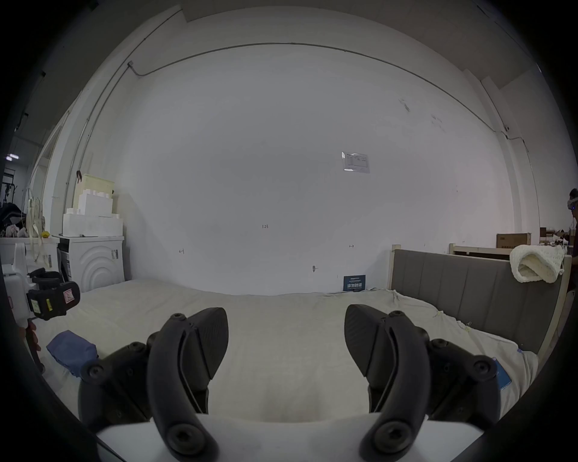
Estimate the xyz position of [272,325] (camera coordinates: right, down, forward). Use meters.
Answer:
(-0.074, 0.409, 0.673)

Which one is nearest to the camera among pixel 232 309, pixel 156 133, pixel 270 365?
pixel 270 365

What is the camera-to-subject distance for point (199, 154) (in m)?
1.142

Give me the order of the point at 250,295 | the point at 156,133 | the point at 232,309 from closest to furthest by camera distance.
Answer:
the point at 232,309 → the point at 250,295 → the point at 156,133

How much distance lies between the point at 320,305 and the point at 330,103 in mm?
1570

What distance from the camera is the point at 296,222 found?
115.6 centimetres

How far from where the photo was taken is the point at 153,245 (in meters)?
1.108

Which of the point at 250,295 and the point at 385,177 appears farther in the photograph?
the point at 385,177

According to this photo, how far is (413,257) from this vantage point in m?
0.854

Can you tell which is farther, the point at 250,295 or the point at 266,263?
the point at 266,263

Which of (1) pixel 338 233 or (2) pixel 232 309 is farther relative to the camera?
(1) pixel 338 233

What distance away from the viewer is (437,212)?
3.963 feet

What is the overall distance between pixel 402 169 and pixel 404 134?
0.415 metres

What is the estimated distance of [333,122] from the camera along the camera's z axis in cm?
118.5

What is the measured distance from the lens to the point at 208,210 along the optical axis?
1134 millimetres

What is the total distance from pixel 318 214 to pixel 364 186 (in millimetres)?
430

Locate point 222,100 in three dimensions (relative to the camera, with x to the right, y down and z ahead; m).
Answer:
(-0.592, -1.163, 1.154)

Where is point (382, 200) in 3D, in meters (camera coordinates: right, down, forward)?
(0.719, -0.238, 1.186)

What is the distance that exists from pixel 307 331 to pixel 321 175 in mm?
991

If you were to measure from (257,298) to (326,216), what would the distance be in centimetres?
71.4

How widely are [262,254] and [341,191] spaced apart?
713mm

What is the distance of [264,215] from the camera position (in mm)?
1148

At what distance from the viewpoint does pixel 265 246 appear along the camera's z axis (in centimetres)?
114.0
